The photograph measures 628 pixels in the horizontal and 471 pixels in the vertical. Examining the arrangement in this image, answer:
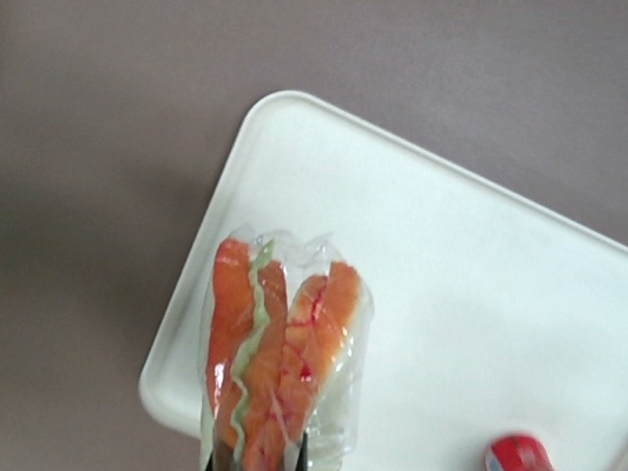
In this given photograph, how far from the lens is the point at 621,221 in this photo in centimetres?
38.1

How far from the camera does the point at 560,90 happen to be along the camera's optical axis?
0.363 metres

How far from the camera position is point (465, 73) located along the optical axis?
1.191 feet

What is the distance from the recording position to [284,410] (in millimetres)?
143

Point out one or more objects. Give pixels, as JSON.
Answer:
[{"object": "clear-wrapped sandwich", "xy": [278, 354]}]

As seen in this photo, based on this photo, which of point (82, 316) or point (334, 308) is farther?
point (82, 316)

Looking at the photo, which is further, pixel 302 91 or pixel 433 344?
pixel 433 344

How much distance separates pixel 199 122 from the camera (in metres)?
0.375

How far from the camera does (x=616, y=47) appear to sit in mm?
356

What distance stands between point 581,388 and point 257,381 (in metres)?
0.355

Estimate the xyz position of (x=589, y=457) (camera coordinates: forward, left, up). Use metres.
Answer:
(0.422, -0.225, -0.182)

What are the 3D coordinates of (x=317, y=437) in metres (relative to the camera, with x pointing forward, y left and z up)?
(0.200, -0.001, -0.076)

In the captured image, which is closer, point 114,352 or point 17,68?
point 17,68

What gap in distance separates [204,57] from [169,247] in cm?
13.6

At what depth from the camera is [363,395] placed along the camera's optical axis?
0.414 meters

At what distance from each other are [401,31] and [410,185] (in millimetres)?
104

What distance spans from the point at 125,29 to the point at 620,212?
1.207ft

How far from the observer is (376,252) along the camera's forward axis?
388mm
